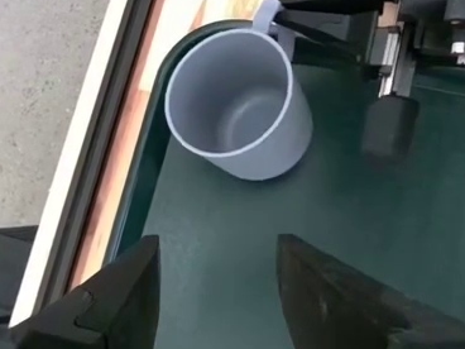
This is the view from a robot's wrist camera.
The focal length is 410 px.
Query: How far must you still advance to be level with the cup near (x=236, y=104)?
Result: 26.2 centimeters.
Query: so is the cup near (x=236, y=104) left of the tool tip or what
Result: No.
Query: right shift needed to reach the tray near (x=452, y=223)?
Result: Yes.
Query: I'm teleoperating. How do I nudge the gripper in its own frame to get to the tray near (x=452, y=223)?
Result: 19.9 centimeters to the right, 8.3 centimeters down, 19.2 centimeters forward.
